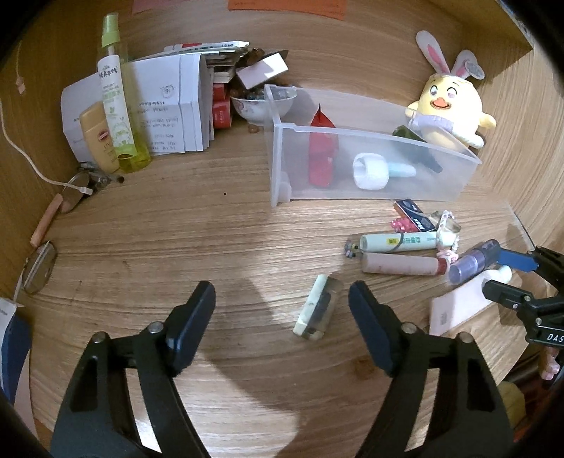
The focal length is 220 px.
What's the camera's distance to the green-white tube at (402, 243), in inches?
6.2 in.

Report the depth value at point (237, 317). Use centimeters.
12.6 cm.

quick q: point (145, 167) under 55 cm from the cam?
Yes.

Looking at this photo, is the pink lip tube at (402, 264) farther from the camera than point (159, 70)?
No.

